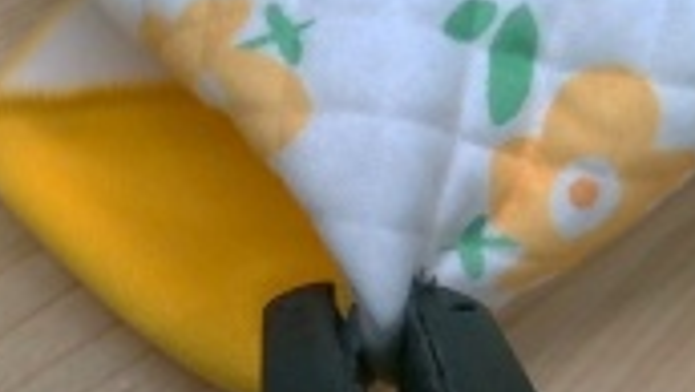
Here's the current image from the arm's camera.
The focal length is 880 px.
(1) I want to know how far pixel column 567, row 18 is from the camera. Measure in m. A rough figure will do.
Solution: 0.10m
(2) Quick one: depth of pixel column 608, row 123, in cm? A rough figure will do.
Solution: 10cm
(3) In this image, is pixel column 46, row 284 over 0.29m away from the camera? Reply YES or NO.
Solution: NO
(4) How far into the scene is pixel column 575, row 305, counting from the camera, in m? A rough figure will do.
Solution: 0.14m
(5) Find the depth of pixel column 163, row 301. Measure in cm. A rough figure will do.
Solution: 11cm
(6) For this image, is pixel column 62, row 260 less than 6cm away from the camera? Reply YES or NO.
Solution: NO
